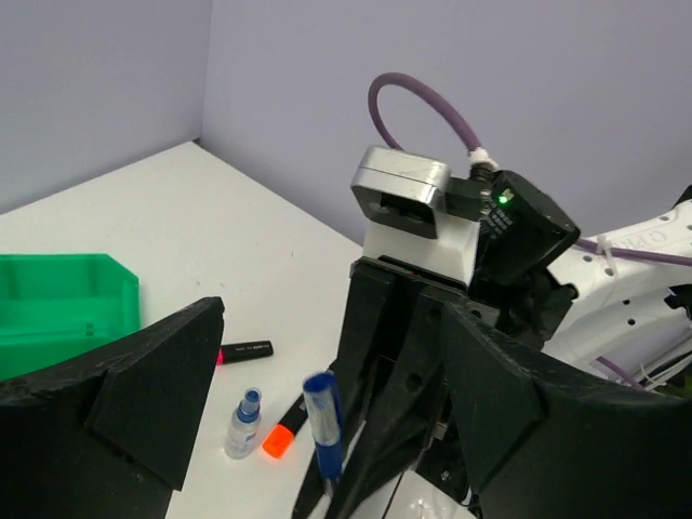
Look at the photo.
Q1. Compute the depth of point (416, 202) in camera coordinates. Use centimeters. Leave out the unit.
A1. 18.3

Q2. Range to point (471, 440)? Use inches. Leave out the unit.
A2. 4.3

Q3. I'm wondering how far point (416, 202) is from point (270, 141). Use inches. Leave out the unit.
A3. 29.4

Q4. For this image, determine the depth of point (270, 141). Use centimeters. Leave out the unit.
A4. 87.1

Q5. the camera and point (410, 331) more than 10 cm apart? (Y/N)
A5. Y

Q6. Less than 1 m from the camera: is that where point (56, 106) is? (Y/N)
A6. Y

